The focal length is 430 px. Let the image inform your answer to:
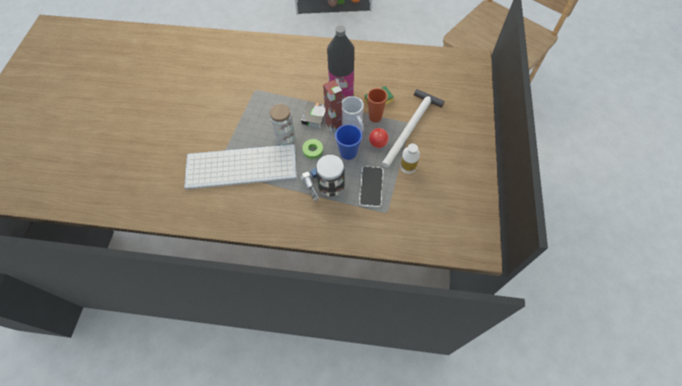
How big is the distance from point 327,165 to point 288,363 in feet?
3.375

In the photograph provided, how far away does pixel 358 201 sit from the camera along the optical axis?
1.349 meters

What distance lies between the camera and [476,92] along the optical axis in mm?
1553

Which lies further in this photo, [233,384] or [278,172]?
[233,384]

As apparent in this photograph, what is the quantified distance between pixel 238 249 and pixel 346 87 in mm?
1061

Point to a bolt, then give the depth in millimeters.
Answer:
(310,185), 1349 millimeters

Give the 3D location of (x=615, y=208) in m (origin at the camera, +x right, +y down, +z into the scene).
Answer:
(1.406, 0.081, 2.192)

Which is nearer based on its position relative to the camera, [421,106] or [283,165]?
[283,165]

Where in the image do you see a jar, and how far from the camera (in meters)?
[330, 175], 1.256 meters

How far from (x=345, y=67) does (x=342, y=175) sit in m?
0.354

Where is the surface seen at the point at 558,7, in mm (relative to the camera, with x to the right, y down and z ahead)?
(1034, -882, 2037)

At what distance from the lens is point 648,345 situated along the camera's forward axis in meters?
1.879

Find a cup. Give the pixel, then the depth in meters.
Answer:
(376, 107), 1.412 meters

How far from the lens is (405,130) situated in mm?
1446

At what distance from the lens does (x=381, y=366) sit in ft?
6.073

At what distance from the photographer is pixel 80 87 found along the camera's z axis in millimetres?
1588

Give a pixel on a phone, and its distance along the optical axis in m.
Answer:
[371, 187], 1.364 m

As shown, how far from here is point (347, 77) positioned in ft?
4.581

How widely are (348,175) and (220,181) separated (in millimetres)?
413

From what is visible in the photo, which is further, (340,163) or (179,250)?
(179,250)

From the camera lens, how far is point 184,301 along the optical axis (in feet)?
5.103
